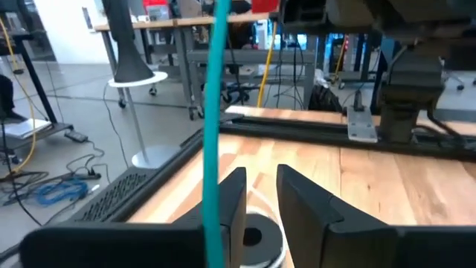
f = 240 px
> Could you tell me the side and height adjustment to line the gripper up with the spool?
13 mm right and 131 mm down
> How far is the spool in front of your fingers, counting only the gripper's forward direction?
about 105 mm
